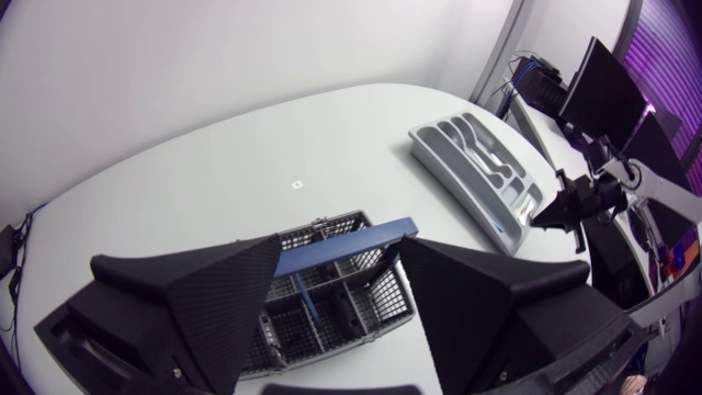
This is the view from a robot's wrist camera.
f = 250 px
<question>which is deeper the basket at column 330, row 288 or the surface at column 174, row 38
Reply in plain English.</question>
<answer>Of the pair the basket at column 330, row 288 and the surface at column 174, row 38, the one farther out is the surface at column 174, row 38.</answer>
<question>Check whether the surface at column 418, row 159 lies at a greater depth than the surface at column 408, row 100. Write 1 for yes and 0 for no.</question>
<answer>0</answer>
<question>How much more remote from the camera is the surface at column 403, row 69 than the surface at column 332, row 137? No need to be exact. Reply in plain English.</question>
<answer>The range offset of the surface at column 403, row 69 beyond the surface at column 332, row 137 is 254 mm.</answer>
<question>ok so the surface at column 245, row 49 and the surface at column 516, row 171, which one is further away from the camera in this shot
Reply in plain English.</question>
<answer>Between the surface at column 516, row 171 and the surface at column 245, row 49, the one that lies farther from the camera is the surface at column 516, row 171.</answer>
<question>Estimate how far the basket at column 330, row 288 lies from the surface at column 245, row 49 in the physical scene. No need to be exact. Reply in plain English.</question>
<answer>Measured in 3D, the distance from the surface at column 245, row 49 to the basket at column 330, row 288 is 506 mm.</answer>
